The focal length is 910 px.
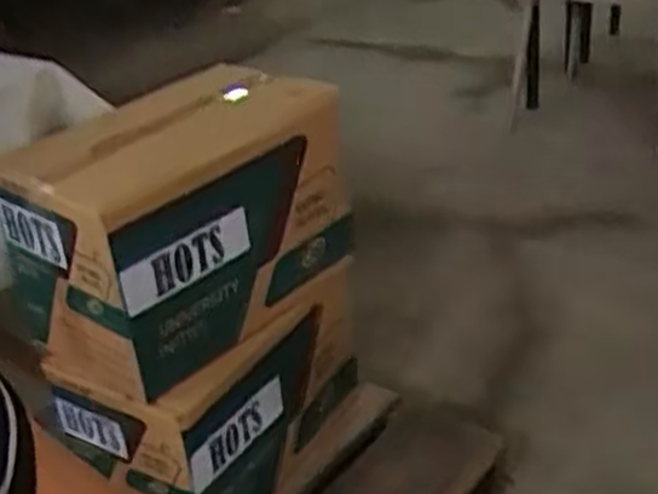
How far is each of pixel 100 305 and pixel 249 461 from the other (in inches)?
19.32

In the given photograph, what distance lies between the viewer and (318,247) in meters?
1.456

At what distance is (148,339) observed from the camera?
1.212 m

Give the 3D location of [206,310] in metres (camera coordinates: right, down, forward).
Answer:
(-0.174, 0.090, 1.293)

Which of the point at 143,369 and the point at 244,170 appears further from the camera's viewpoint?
the point at 244,170

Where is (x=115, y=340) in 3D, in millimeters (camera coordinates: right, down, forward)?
(-289, 127, 1233)

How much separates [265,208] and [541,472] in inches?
27.97

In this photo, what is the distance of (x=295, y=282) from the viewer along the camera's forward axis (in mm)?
1480

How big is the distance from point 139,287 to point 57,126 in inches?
12.40

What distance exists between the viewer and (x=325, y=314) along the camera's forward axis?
152.7 cm

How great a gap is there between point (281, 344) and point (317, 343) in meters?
0.064

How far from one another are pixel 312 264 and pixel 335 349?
0.166 metres

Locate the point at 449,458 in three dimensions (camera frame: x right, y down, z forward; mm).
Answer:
(207, 363, 1565)

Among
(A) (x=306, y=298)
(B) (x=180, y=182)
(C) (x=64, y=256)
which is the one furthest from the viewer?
(A) (x=306, y=298)

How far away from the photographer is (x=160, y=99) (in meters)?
1.398

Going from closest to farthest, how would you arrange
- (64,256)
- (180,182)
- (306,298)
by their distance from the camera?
(64,256)
(180,182)
(306,298)

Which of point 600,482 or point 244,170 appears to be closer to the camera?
point 244,170

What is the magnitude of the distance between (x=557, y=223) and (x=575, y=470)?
3.153 ft

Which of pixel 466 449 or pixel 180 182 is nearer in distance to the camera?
pixel 180 182

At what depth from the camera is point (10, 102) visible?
4.433 feet

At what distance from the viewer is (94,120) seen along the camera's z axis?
1.324 m

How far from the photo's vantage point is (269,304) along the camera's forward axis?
1.455 m

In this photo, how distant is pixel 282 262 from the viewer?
147.3 cm
